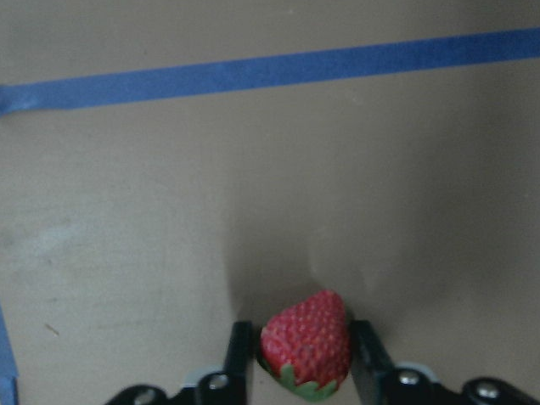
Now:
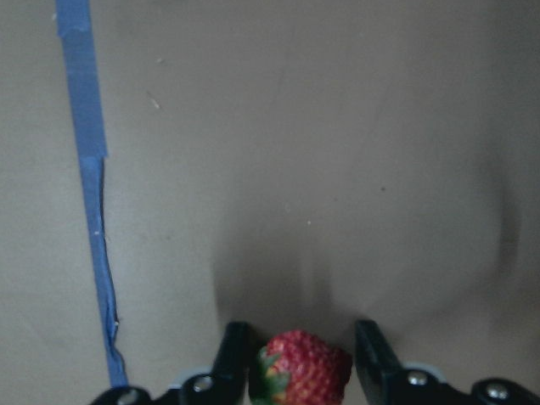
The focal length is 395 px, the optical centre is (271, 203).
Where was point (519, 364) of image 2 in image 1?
out of view
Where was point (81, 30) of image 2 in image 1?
out of view
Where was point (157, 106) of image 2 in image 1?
[58, 330]
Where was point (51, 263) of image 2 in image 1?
out of view
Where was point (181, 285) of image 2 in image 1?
out of view
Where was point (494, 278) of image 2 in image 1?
out of view
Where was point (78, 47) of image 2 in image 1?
out of view
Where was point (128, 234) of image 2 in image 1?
out of view
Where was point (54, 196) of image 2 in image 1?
out of view
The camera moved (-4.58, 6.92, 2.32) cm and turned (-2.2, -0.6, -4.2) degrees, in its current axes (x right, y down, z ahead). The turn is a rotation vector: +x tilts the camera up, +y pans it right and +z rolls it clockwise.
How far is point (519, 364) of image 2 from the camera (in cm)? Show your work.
In image 1: out of view, so can't triangulate
Estimated depth ≈ 15.6 cm
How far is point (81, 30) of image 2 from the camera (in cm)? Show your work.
In image 1: out of view, so can't triangulate
Estimated depth ≈ 12.5 cm
